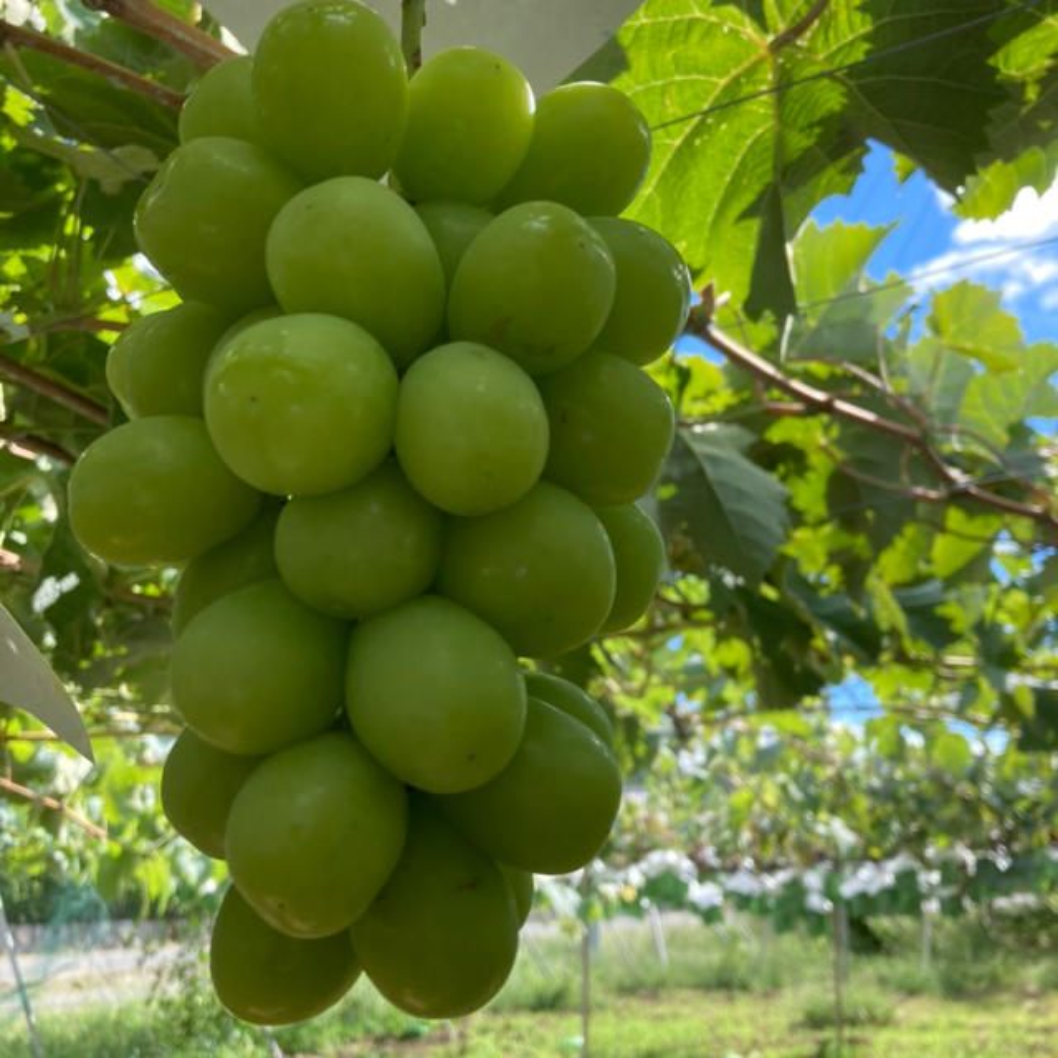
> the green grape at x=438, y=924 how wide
The green grape at x=438, y=924: about 0.9 inches.
